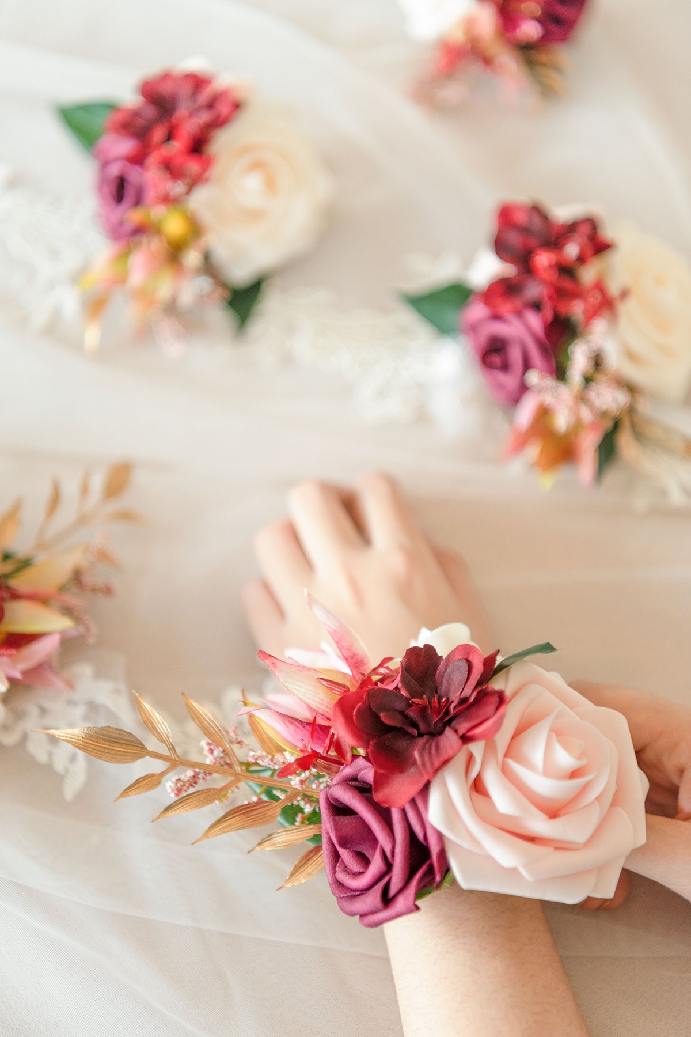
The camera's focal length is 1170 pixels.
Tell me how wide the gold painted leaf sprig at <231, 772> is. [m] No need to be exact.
0.04 metres or so.
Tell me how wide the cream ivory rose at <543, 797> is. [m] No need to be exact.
0.06 metres or so.
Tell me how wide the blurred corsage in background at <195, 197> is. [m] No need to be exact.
0.13 metres or so.
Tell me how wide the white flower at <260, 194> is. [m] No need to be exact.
0.09 metres or so.
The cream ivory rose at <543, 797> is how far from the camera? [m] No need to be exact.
The depth is 0.34 metres.
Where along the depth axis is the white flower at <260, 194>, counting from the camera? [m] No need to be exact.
Depth: 0.56 metres.
